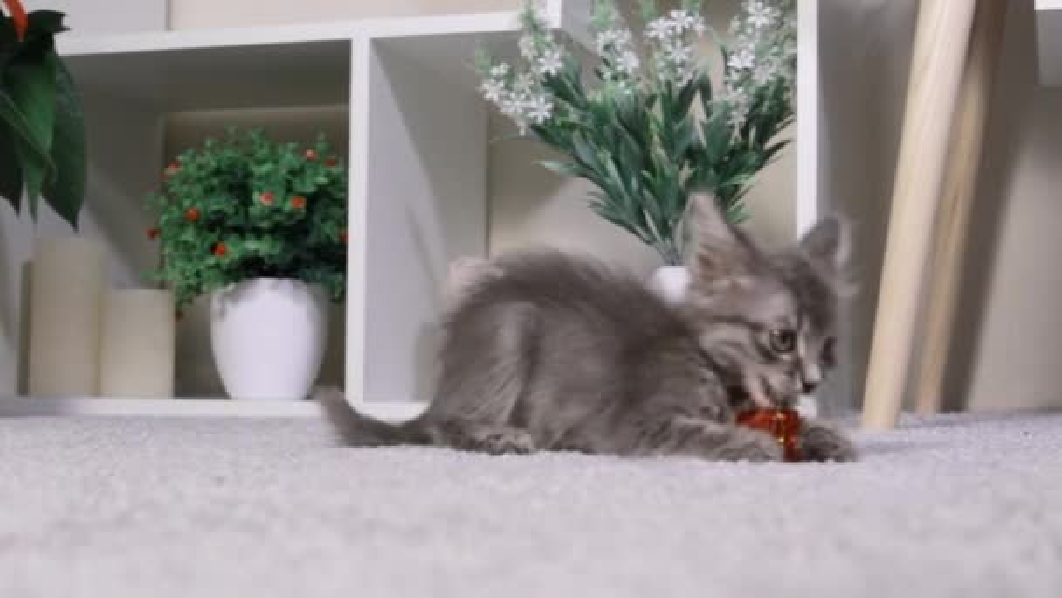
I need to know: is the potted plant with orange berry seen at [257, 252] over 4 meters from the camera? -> no
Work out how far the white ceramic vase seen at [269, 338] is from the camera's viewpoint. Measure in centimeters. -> Maybe 172.9 centimeters.
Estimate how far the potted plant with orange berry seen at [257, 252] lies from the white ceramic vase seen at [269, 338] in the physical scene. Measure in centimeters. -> It comes to 7.1 centimeters.
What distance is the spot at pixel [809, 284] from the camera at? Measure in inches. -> It's about 50.4 inches away.
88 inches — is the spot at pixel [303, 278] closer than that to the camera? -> yes
